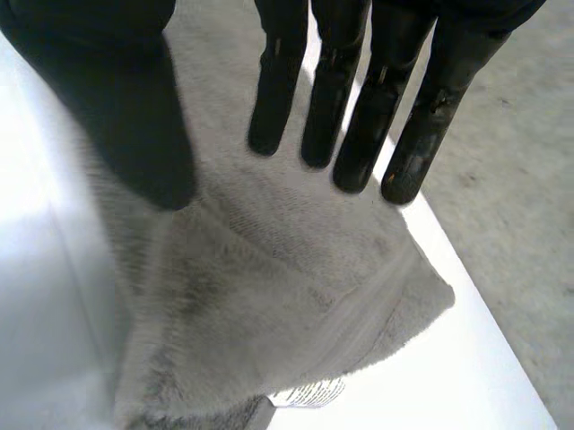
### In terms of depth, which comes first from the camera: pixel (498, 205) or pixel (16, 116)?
pixel (16, 116)

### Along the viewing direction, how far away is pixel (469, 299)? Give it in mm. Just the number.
510

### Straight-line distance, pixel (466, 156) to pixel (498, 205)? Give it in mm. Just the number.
88

